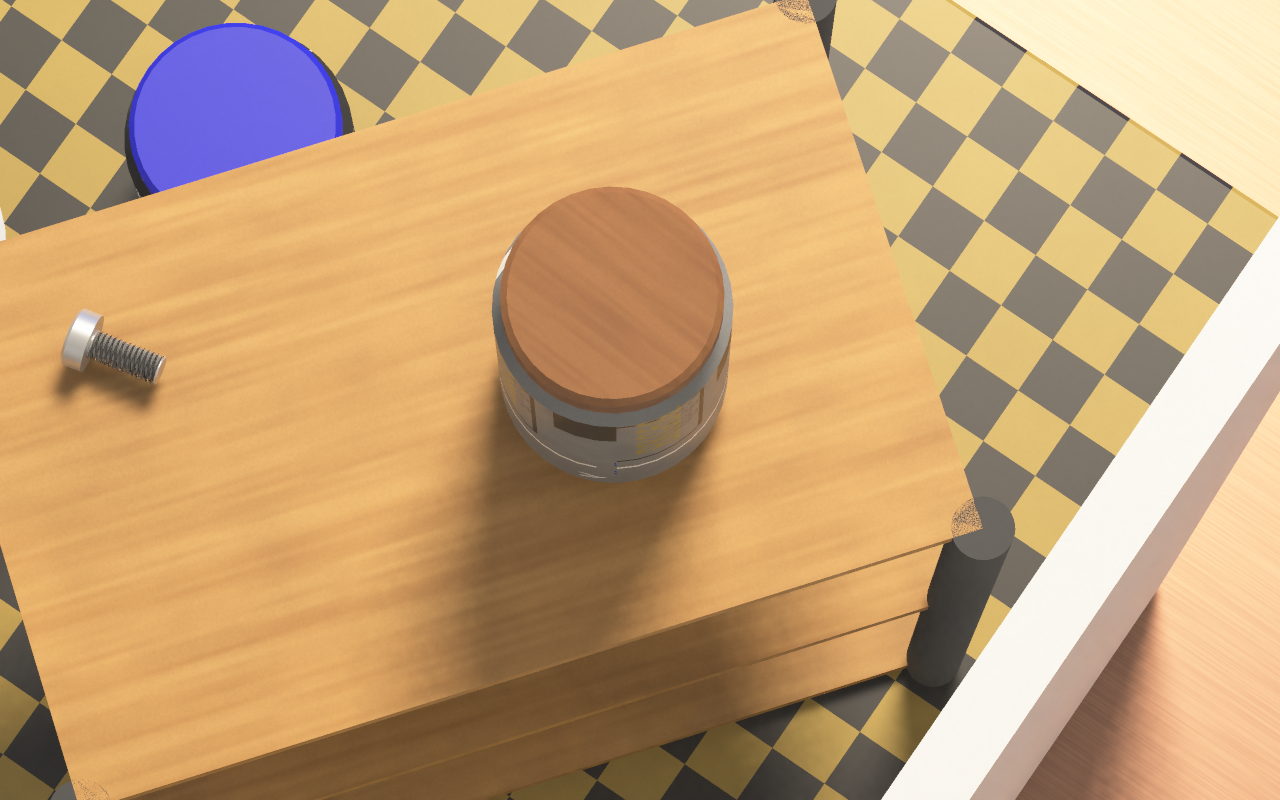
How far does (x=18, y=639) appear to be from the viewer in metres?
2.12

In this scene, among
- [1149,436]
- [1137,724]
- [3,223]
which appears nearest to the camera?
[1149,436]

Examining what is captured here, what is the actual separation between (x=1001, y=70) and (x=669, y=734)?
0.918 feet

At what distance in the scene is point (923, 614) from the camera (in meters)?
1.99

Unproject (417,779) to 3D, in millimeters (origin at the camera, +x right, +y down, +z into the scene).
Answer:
(-81, 138, 2100)

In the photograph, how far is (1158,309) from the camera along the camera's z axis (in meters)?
2.14

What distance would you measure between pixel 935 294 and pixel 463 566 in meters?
0.38

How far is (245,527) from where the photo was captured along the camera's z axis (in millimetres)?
1808

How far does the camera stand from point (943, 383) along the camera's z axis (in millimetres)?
2133

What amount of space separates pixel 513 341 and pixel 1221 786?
4.468 ft

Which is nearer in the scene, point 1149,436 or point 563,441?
point 1149,436

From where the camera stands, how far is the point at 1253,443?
119.01 inches

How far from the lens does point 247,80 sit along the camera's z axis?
2035 mm

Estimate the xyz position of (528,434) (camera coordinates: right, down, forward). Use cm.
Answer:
(-3.5, 1.1, 178.5)

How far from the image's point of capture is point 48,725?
2.11 m

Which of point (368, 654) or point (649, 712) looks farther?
point (649, 712)

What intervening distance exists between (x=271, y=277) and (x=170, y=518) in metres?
0.08
